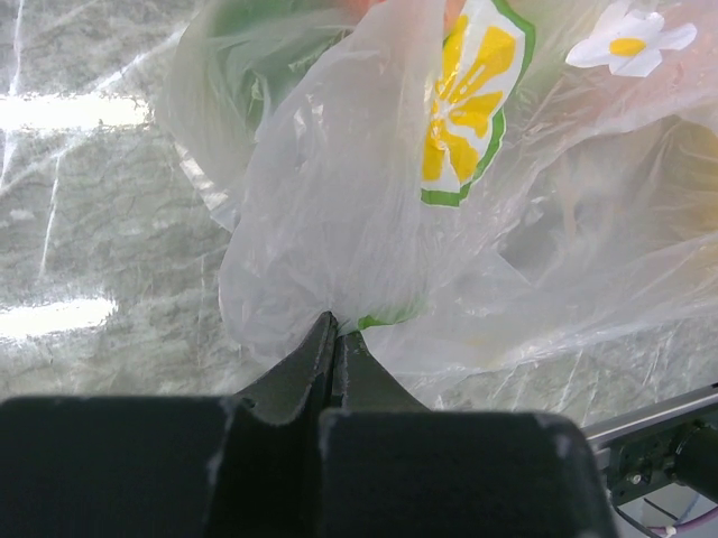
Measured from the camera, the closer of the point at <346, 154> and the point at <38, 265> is the point at <346, 154>.
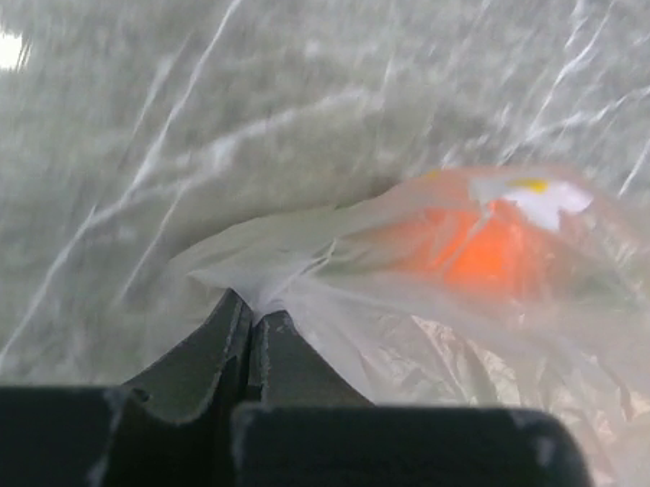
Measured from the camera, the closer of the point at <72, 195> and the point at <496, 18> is the point at <72, 195>.
